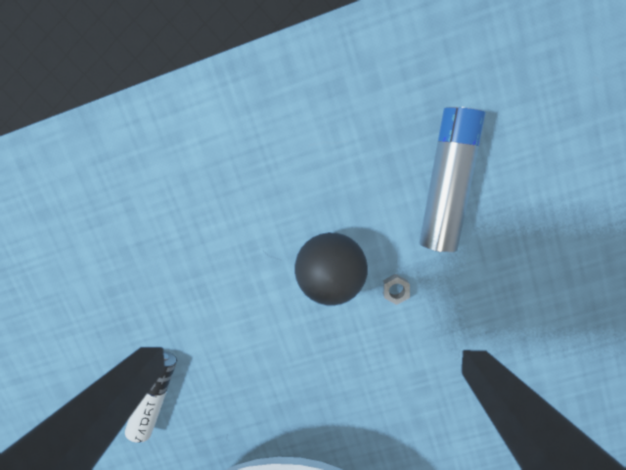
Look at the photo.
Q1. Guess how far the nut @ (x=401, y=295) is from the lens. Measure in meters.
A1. 0.213 m.

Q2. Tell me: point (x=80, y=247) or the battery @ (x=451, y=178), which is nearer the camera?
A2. The battery @ (x=451, y=178).

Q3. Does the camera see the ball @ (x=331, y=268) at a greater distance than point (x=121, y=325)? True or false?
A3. False.

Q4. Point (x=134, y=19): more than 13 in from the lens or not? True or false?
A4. True.

